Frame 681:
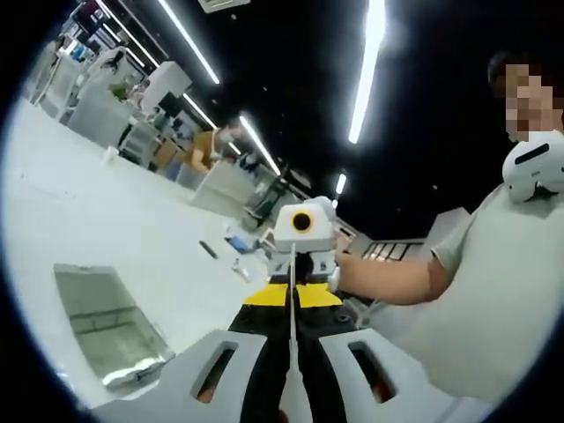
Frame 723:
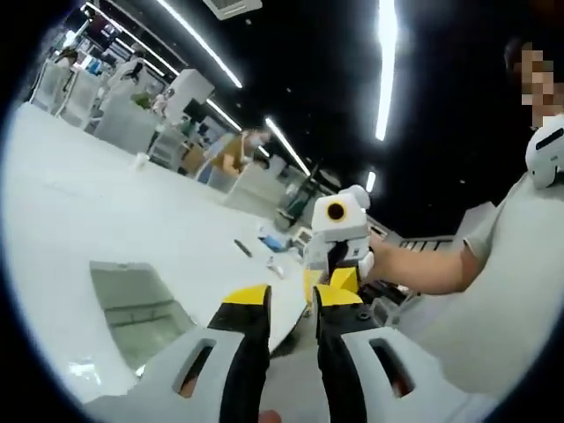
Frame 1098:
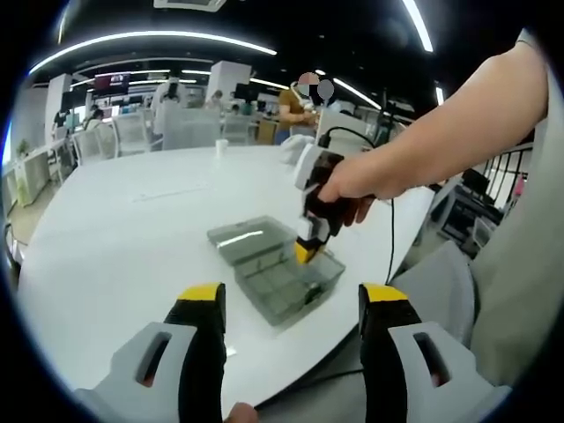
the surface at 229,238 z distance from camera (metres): 0.366
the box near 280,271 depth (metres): 0.339
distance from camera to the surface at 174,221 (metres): 0.398
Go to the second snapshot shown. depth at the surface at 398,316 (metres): 1.726
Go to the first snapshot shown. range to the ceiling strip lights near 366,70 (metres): 1.507
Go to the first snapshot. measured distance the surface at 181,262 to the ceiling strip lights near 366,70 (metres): 2.232
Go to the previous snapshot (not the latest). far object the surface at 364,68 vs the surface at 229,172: surface at 364,68
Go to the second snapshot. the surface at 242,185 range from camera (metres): 1.297
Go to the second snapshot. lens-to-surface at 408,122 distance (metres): 2.334
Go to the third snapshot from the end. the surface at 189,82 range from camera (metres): 3.696
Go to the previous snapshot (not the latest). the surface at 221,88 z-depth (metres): 4.305
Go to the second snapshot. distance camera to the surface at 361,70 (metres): 2.031
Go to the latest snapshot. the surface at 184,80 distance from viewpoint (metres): 3.729
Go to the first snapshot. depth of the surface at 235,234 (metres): 1.328
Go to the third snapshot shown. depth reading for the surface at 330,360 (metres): 0.199
